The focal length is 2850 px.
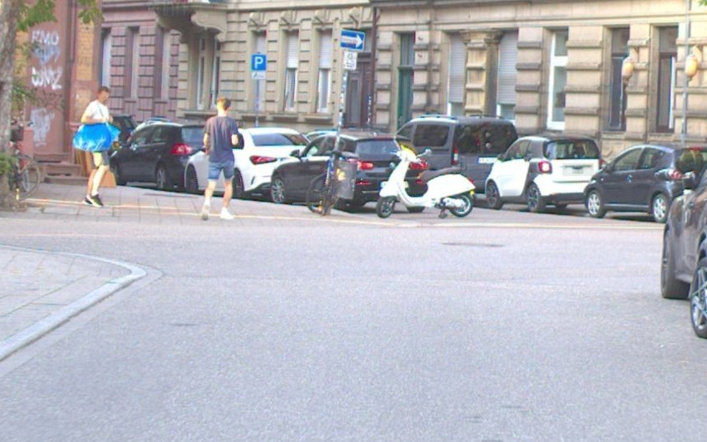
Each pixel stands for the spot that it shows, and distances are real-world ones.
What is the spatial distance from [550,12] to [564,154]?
8709 mm

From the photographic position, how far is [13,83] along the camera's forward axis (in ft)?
139

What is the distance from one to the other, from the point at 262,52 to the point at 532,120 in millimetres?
15875

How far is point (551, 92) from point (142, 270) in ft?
119

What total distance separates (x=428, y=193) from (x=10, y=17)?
9182 millimetres

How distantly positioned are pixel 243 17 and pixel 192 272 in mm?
51922

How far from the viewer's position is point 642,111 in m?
60.7

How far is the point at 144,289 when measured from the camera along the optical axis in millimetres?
25378

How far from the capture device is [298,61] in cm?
7356

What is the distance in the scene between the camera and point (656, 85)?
195 ft

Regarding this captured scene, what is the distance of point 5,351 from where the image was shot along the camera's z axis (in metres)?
18.4

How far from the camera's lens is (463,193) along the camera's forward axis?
4847 centimetres

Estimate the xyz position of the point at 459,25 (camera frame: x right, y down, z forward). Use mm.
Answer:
(2557, -4666, 68164)

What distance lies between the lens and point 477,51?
68.0 metres

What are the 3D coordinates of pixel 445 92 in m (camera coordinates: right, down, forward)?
(2.23, -3.07, 68.56)

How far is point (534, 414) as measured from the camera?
15335 mm

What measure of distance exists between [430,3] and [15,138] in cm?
2800

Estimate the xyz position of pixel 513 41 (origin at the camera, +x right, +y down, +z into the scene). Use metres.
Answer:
(3.69, -4.11, 65.80)
